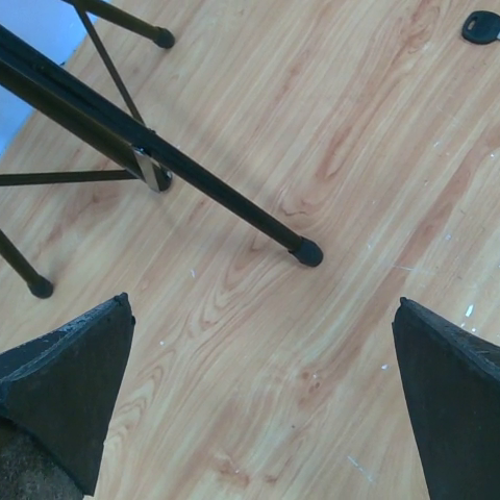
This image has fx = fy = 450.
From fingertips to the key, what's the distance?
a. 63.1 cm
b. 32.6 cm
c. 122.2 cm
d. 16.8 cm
b
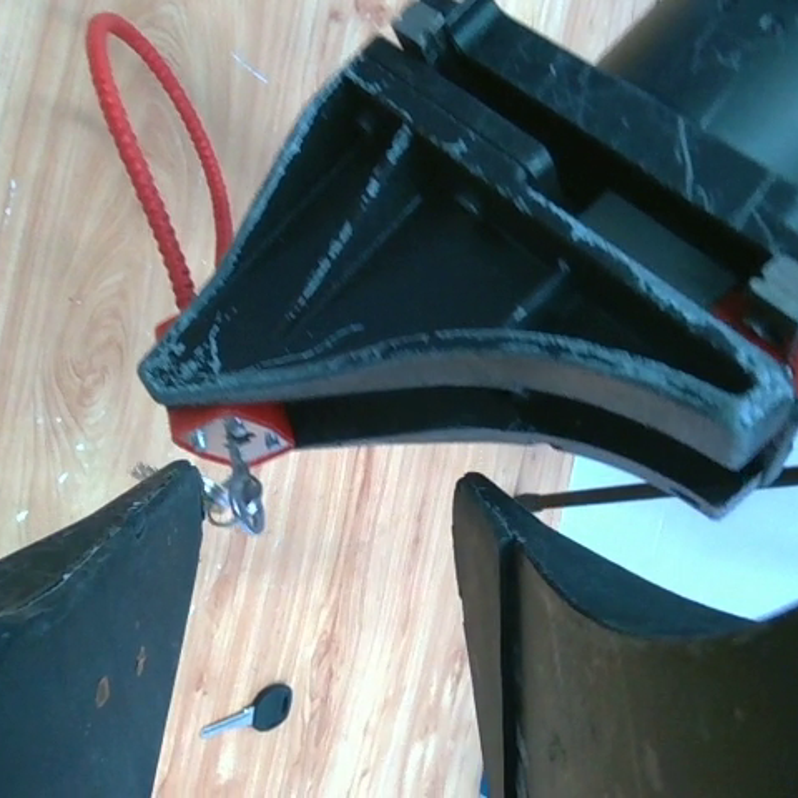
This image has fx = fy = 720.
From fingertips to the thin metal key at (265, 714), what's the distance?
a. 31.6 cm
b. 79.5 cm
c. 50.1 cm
a
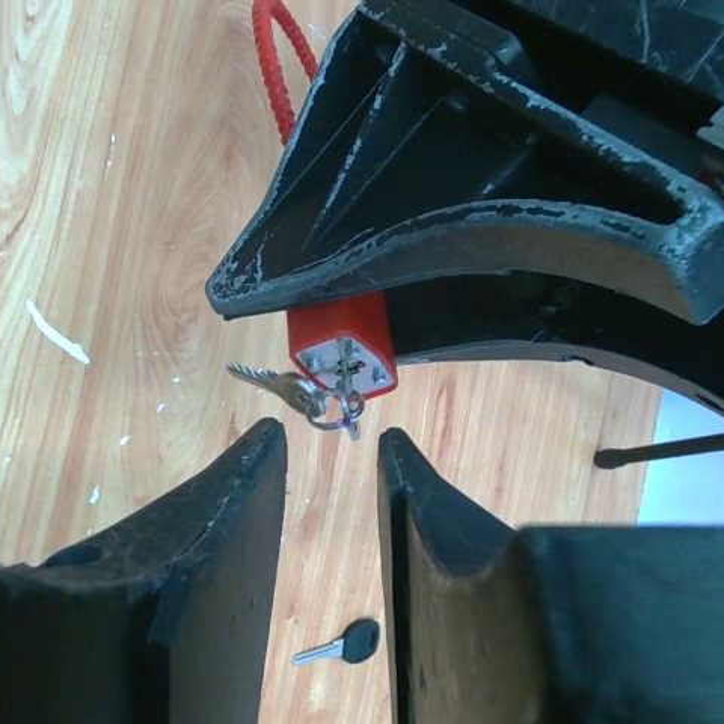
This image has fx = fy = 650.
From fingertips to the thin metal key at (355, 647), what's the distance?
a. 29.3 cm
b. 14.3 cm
a
